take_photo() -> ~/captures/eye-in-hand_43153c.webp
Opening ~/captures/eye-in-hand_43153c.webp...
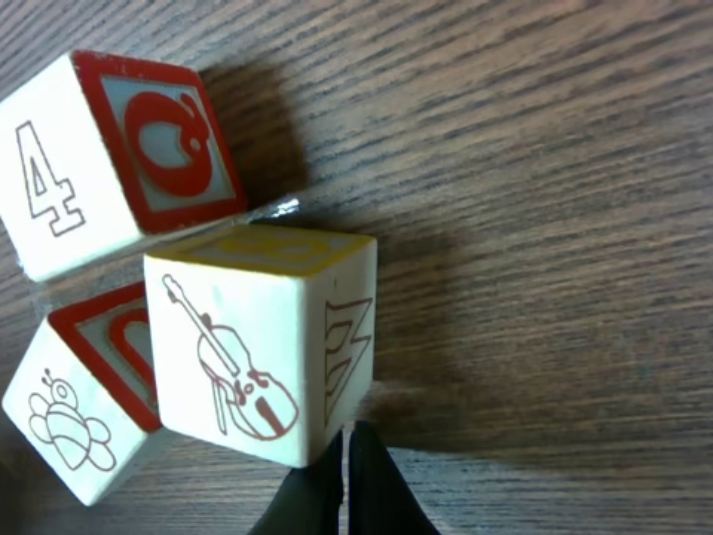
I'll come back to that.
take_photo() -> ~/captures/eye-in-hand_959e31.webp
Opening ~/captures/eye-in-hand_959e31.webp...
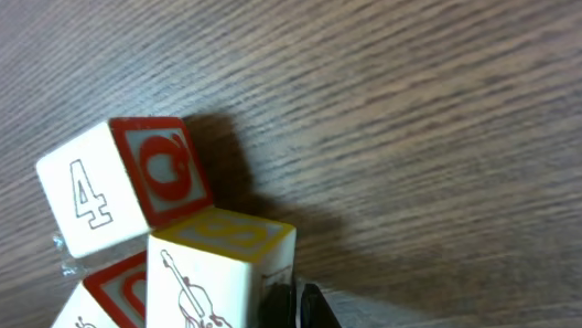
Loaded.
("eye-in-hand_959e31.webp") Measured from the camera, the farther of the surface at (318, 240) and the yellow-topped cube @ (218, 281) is the surface at (318, 240).
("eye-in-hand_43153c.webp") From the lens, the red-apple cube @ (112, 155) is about 7.0 cm away.
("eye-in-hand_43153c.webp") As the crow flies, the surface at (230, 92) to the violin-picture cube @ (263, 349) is 5.3 cm.
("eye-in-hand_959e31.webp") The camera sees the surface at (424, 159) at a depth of 9.0 cm.
